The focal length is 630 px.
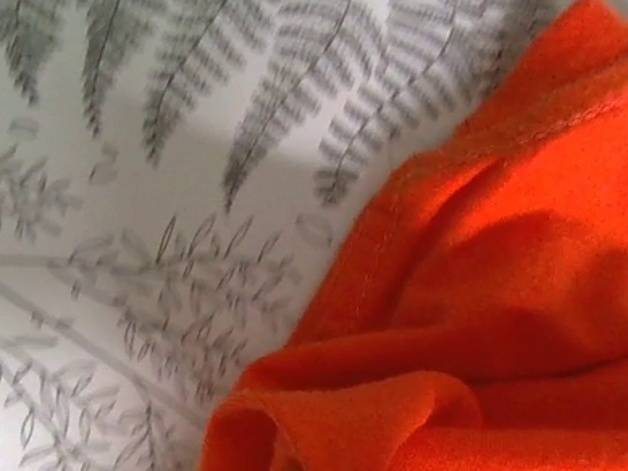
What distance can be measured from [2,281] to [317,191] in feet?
0.222

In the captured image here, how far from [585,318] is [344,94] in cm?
7.4

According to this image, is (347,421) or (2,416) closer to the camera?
(347,421)

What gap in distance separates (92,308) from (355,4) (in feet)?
0.286

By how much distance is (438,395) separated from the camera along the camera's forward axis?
120 millimetres

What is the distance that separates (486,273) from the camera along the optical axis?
13.8cm

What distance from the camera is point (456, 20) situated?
0.488ft

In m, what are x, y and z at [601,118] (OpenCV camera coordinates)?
(0.065, -0.026, 0.142)

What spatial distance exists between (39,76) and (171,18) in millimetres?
29

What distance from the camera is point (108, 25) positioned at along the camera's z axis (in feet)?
0.418

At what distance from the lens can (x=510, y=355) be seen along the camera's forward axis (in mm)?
138

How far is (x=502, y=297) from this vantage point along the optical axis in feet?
0.448

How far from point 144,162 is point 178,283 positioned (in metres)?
0.026

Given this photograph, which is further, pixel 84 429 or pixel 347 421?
pixel 84 429

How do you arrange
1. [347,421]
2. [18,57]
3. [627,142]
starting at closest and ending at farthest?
[347,421]
[18,57]
[627,142]

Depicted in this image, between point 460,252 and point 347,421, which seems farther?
point 460,252

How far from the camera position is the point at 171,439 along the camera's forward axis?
135mm

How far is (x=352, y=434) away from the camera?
8.7cm

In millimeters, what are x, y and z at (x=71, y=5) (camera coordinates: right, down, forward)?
(-48, -45, 125)

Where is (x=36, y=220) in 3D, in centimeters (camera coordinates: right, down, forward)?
(-5.5, -0.3, 12.5)

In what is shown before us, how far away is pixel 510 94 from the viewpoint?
151 millimetres

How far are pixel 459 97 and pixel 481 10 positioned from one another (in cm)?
2.1

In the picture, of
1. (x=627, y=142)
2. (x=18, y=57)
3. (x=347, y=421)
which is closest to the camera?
(x=347, y=421)
